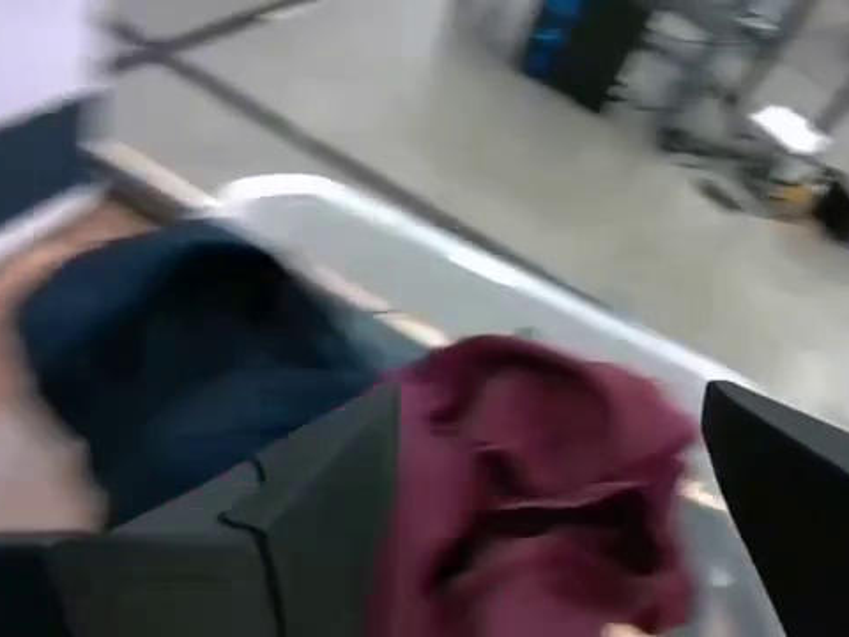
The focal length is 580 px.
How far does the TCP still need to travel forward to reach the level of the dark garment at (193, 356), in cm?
~7.0 cm.
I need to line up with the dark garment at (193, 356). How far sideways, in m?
Left by 0.111 m.
